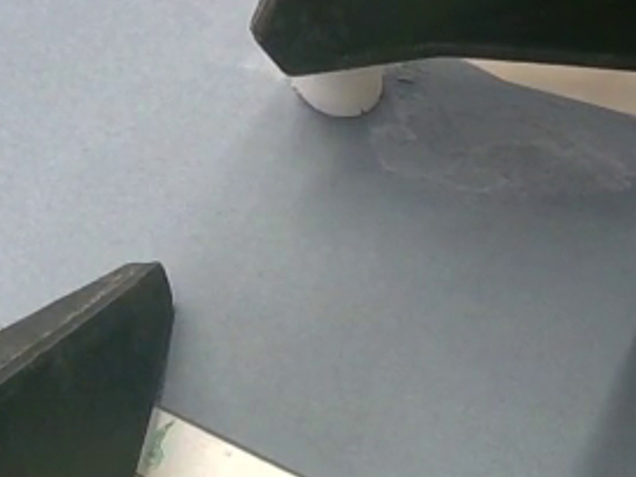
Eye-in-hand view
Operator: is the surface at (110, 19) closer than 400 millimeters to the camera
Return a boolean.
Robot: true
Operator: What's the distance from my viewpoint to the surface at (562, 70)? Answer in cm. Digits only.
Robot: 17.1
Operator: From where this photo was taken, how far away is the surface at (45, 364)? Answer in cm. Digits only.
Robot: 10.9
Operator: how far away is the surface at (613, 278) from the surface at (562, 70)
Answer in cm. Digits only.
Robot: 4.3
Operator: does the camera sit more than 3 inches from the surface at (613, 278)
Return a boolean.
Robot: true
